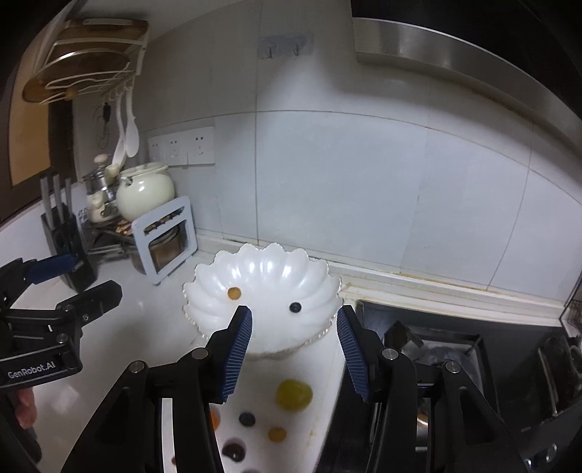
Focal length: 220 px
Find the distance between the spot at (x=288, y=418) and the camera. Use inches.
9.4 inches.
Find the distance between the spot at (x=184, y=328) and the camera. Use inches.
14.3 inches.
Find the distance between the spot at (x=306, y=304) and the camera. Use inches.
16.7 inches.
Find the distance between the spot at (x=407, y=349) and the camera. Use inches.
12.4 inches.
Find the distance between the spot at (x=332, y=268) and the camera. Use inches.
19.5 inches.
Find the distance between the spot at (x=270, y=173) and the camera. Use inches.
17.6 inches.
